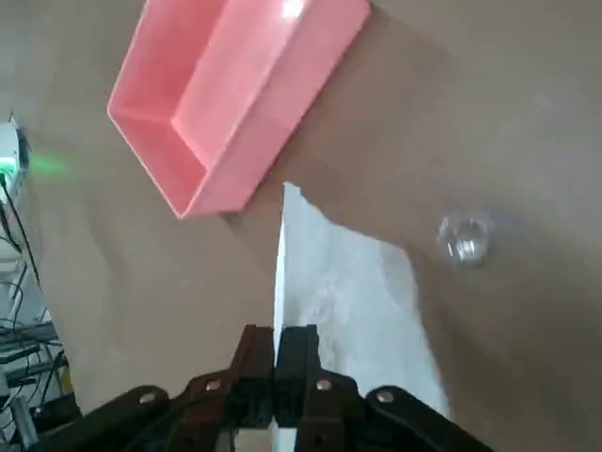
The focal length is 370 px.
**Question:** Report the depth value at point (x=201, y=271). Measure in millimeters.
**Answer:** 570 mm

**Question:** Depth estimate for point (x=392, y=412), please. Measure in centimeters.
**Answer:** 9.1 cm

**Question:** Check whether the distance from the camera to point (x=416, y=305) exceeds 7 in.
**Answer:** yes

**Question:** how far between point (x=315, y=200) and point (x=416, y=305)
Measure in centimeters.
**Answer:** 16.8 cm

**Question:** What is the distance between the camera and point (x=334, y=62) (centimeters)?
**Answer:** 41.3 cm

